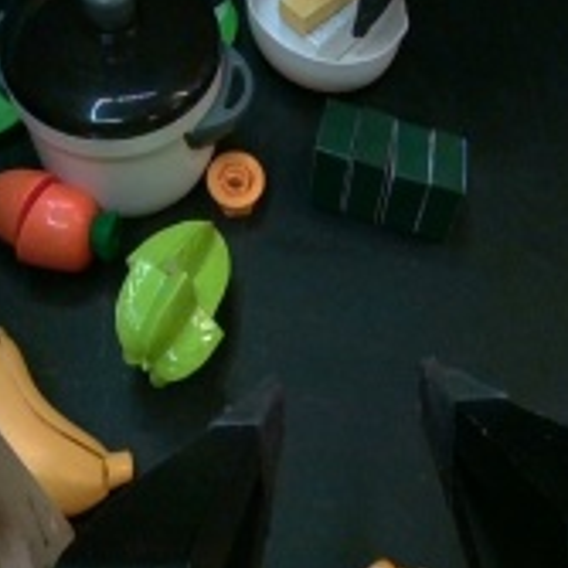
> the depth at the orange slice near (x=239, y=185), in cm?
Approximately 34.7 cm
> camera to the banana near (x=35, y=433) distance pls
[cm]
Approximately 25.1 cm
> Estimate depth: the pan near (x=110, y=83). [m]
Approximately 0.289 m
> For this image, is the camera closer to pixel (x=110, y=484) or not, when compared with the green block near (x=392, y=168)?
Yes
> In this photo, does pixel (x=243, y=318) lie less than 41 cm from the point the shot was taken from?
Yes
